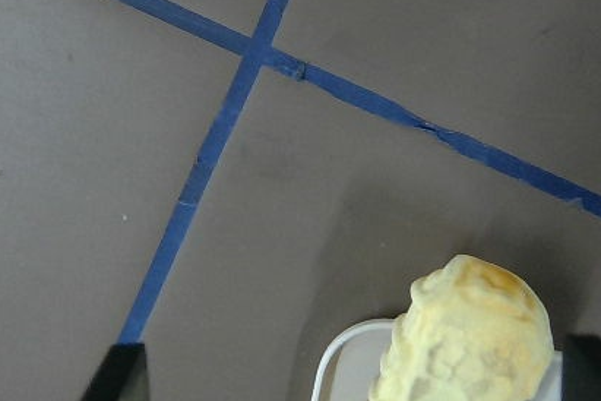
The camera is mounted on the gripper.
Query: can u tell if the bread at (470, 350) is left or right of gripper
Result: right
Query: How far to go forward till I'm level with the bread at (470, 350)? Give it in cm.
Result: 12.6
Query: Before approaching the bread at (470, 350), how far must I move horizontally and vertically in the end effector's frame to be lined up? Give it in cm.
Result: right 6.1 / down 6.0
